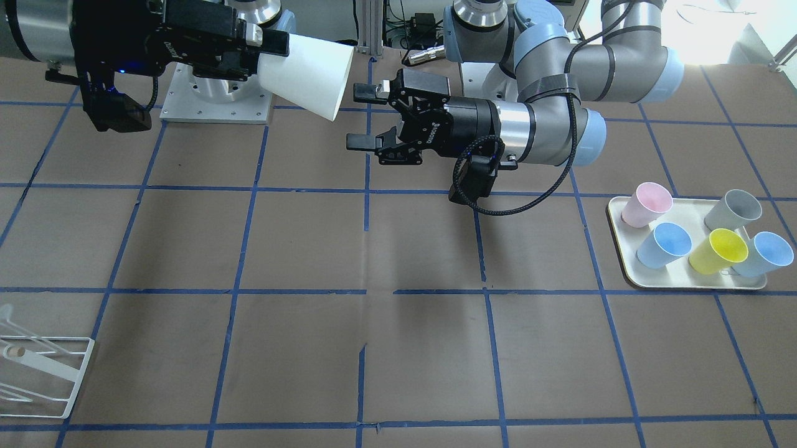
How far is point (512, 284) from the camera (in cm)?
87.5
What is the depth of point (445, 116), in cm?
50.9
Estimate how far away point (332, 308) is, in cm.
83.4
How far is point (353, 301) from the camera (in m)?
0.839
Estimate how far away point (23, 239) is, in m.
0.869
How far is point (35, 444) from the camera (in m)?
0.693
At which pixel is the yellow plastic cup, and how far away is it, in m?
(723, 249), 0.884 m
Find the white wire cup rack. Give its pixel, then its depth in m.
(20, 356), 0.609 m
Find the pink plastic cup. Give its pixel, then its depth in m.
(650, 201), 0.939 m
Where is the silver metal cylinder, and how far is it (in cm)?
(431, 53), 117.9 cm
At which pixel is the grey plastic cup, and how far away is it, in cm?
(738, 208), 93.2 cm
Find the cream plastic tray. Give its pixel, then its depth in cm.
(662, 241), 89.5 cm
